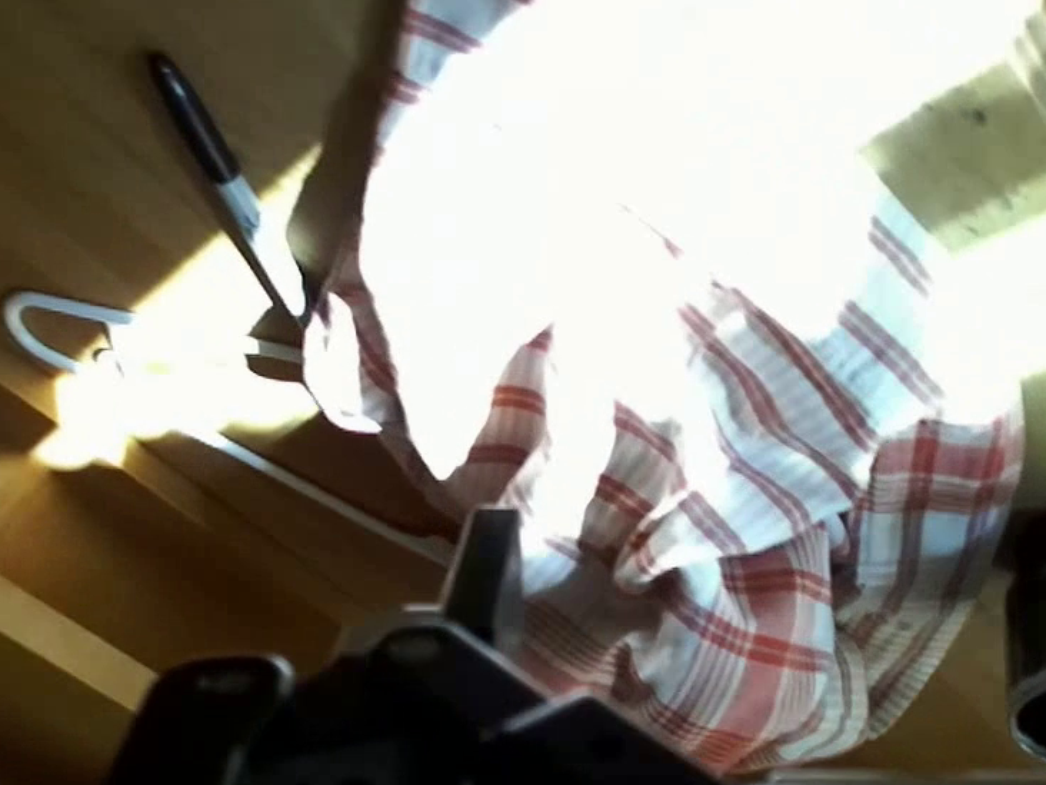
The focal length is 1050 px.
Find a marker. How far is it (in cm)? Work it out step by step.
Position in the image: (266, 248)
Opposite edges: (149, 58), (305, 310)
Apparent span = sqrt((305 - 149)^2 + (310 - 58)^2) = 296 px
Real span ≈ 11.3 cm
Depth = focal length * real span / apparent span = 1050 * 11.3 / 296 = 40.1 cm
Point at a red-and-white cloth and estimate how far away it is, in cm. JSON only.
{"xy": [633, 341], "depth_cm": 40.1}
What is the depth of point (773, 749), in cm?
45.1
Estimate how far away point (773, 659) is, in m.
0.385
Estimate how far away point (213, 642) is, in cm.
60.3
